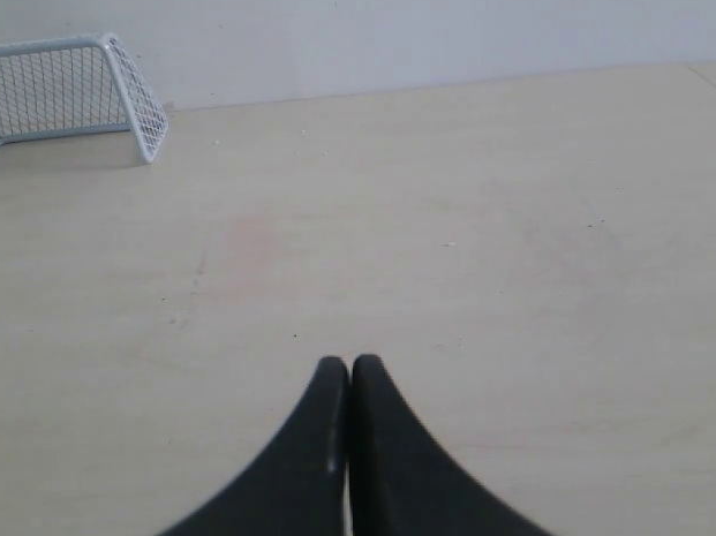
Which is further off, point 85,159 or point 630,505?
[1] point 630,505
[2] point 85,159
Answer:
[2] point 85,159
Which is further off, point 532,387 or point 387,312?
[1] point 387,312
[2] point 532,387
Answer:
[1] point 387,312
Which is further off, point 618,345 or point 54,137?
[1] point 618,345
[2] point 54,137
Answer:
[2] point 54,137
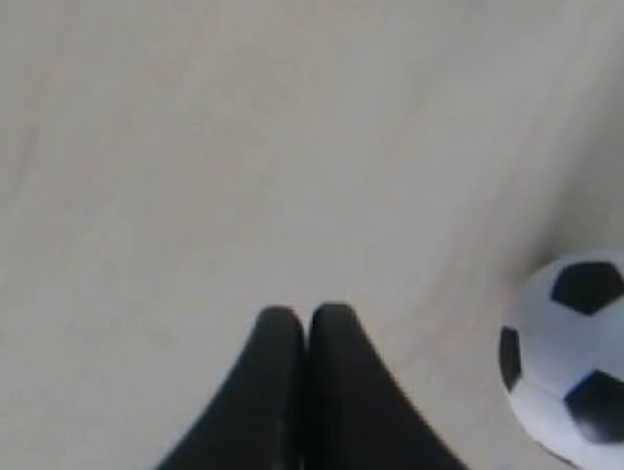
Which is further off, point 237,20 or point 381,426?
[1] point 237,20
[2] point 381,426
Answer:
[1] point 237,20
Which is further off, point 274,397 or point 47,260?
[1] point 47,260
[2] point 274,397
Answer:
[1] point 47,260
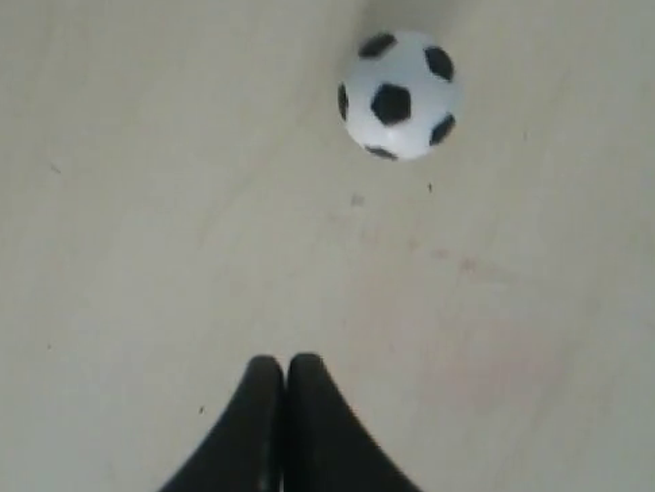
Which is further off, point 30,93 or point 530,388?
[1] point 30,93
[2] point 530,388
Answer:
[2] point 530,388
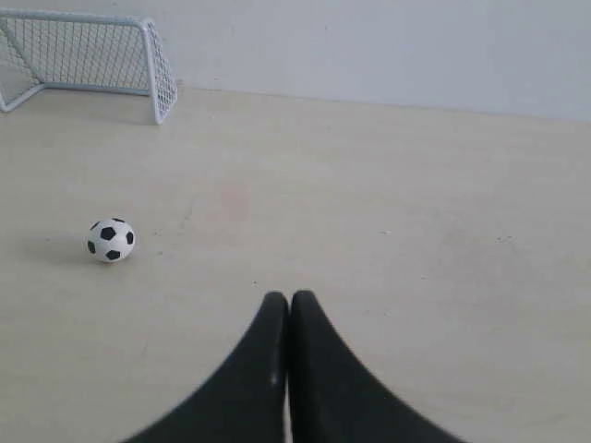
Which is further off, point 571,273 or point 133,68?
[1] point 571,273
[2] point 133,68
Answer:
[2] point 133,68
